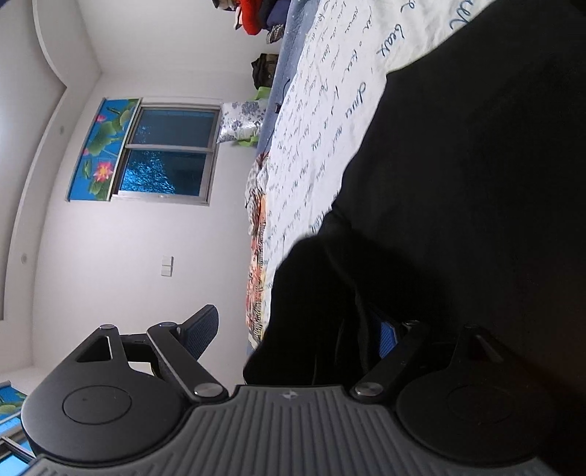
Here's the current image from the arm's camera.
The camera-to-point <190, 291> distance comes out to 84.7in.
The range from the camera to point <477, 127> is 3.4in.
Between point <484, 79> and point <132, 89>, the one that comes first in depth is point <484, 79>.
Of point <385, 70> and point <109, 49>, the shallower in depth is point <385, 70>.
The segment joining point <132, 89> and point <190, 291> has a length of 97.0in.
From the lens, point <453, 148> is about 4.0in away.
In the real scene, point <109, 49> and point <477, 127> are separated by 143.3in, point to point.
